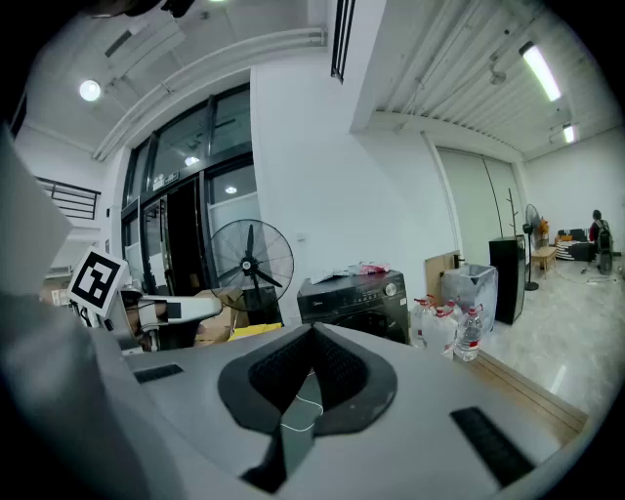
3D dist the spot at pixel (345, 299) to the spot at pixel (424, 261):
1.33 meters
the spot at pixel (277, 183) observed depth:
1.44 meters
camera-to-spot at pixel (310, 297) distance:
0.72 meters
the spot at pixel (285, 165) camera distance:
1.44 meters
